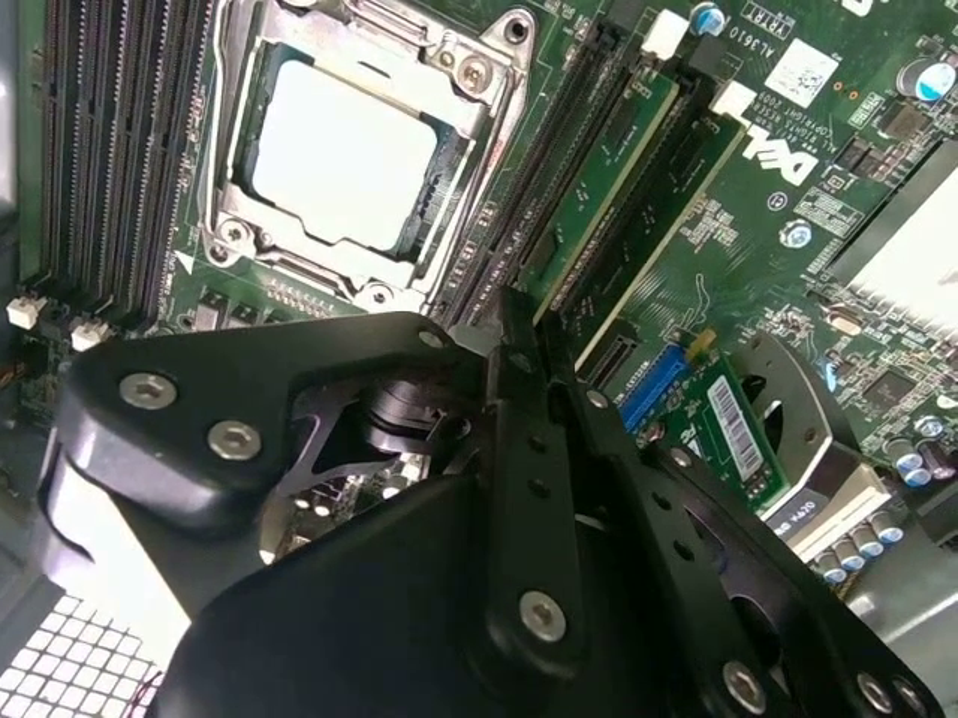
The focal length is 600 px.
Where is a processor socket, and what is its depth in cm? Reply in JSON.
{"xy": [374, 115], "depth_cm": 15.1}
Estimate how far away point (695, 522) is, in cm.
11.0
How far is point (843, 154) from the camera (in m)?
0.15
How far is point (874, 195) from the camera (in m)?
0.16
